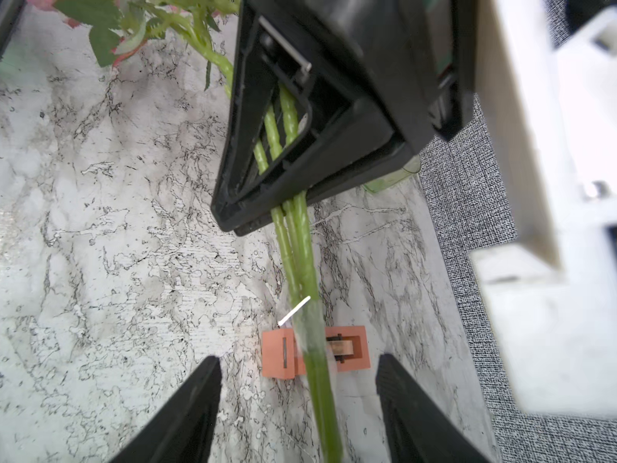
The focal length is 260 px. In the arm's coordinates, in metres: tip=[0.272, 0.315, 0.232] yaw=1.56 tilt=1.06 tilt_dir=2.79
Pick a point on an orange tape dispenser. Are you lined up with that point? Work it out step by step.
Orange tape dispenser: pixel (277, 352)
Where the gripper would land if lowered straight down: (304, 372)
Offset right in the picture ≈ 0.073 m (measured in the arm's xy plane; from this camera angle, the point appears left of the landing spot)
Offset up in the picture ≈ 0.020 m
Picture right, in the arm's axes = (cos(yaw), sin(yaw)) = (cos(1.56), sin(1.56)) = (0.011, 1.000)
Picture up, in the arm's axes = (-sin(yaw), cos(yaw)) = (-1.000, 0.011)
Move = offset right × picture right + offset up × picture up = 0.073 × (0.011, 1.000) + 0.020 × (-1.000, 0.011) = (-0.019, 0.073) m
Target = tip + move = (0.272, 0.315) + (-0.019, 0.073) = (0.253, 0.388) m
Length of the move = √((-0.019)² + 0.073²) = 0.075 m
Lined up (within 0.02 m)? 0.075 ≥ 0.02, so no
